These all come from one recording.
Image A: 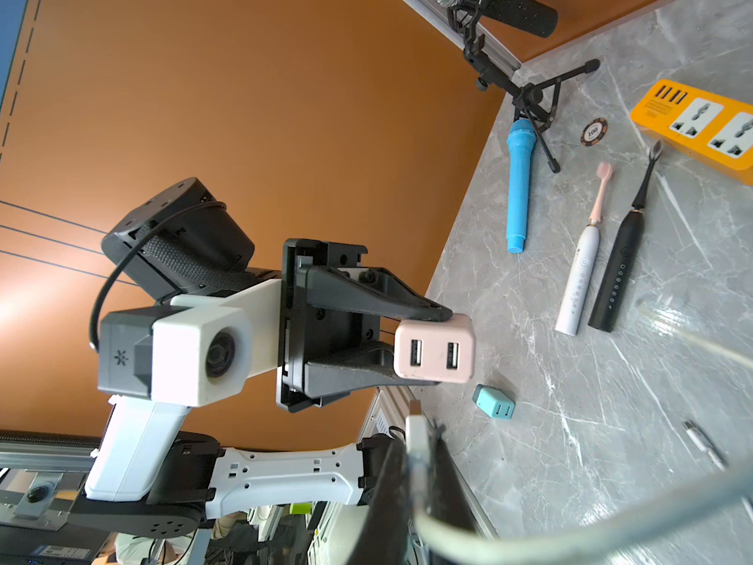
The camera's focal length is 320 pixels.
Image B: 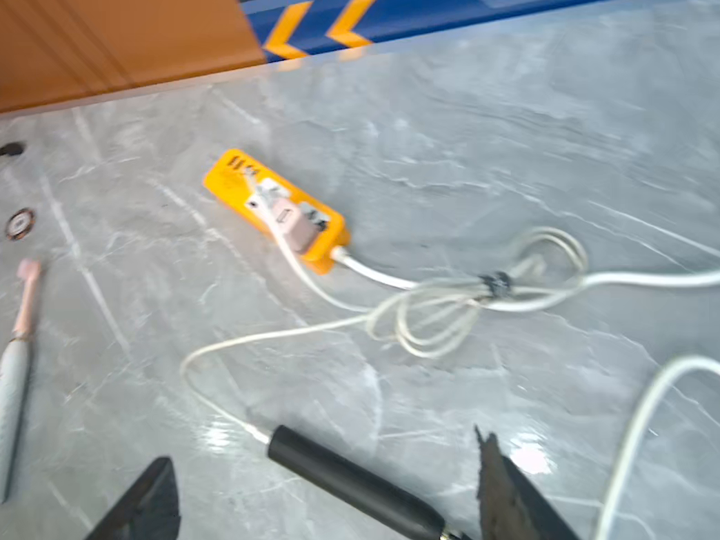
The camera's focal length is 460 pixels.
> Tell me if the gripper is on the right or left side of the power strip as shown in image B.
right
